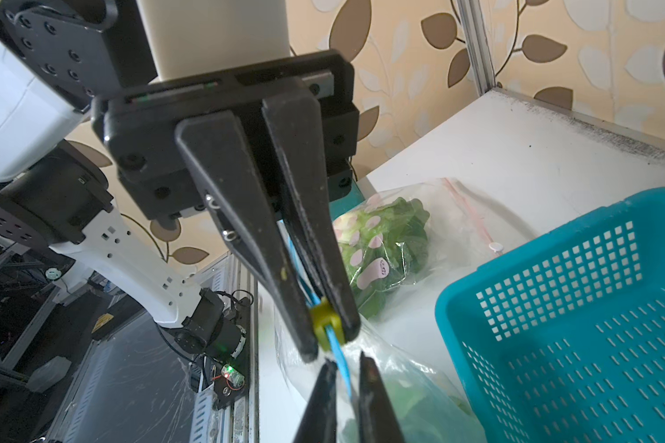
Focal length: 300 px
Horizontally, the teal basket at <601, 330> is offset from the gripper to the right.
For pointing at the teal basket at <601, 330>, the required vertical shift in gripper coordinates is down.
